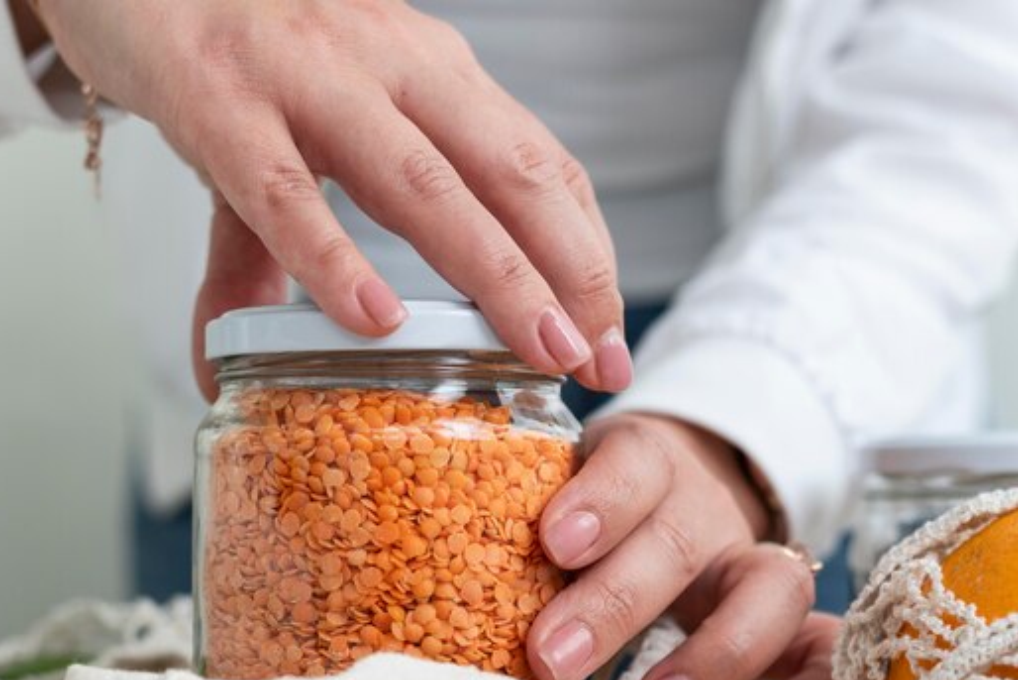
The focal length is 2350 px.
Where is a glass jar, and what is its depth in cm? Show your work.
Position in the image: (373, 496)
Endpoints: (195, 603), (559, 381)
Size in pixels = sqrt((559 - 195)^2 + (603 - 381)^2) = 426 px
Real size ≈ 9.0 cm
Depth = focal length * real size / size in pixels = 2350 * 9.0 / 426 = 49.6 cm
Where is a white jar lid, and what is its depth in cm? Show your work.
Position in the image: (333, 338)
Endpoints: (206, 334), (492, 330)
Size in pixels = sqrt((492 - 206)^2 + (334 - 330)^2) = 286 px
Real size ≈ 6.0 cm
Depth = focal length * real size / size in pixels = 2350 * 6.0 / 286 = 49.3 cm
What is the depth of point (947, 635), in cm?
46.2
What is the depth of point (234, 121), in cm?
51.2
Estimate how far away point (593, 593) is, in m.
0.519
